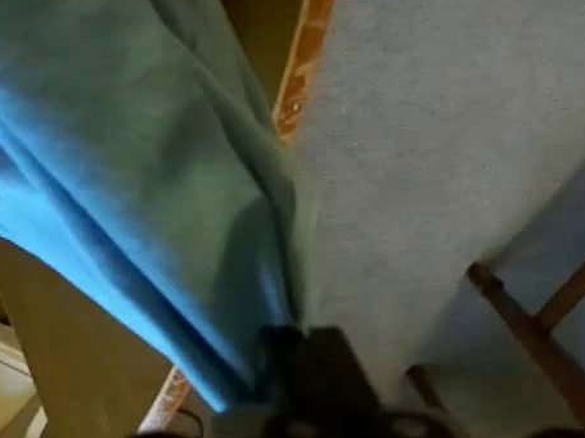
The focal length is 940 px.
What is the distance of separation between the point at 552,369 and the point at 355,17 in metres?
0.487

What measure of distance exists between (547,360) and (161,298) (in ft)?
3.625

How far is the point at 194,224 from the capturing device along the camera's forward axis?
17.2 cm

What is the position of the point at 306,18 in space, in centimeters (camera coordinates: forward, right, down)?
(26.3, 0.3, -5.4)

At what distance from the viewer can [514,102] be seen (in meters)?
1.269

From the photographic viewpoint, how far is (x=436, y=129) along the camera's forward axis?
1257mm

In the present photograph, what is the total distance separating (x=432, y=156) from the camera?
4.186 ft

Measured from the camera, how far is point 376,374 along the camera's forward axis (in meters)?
1.449

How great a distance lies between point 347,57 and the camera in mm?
1173

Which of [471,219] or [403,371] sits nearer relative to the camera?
[471,219]

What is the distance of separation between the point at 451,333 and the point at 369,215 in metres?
0.262

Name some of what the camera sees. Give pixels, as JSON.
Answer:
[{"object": "cloth", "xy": [81, 82]}]

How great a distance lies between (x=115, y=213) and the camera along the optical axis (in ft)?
0.556

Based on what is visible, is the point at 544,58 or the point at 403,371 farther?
the point at 403,371

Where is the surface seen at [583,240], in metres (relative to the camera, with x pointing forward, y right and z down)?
(1.417, 0.402, 0.033)

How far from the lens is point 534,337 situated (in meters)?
1.252

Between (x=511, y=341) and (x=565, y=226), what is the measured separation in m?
0.199
